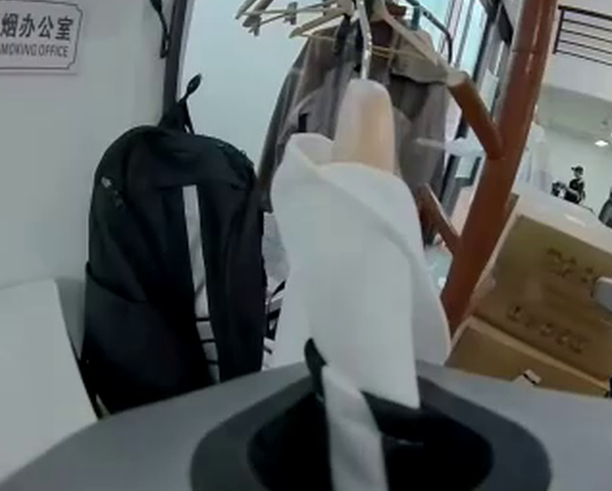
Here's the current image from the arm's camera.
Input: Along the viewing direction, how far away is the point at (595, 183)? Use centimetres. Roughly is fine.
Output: Depth: 316 cm.
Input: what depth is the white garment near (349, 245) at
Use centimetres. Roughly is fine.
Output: It's roughly 9 cm from the lens.
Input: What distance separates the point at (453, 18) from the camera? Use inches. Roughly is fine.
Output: Close to 57 in.
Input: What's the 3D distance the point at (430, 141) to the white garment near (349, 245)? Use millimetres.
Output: Close to 778 mm.
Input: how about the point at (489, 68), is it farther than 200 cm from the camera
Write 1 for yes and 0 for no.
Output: 1
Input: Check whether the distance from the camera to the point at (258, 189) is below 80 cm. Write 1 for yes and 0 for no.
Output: 1
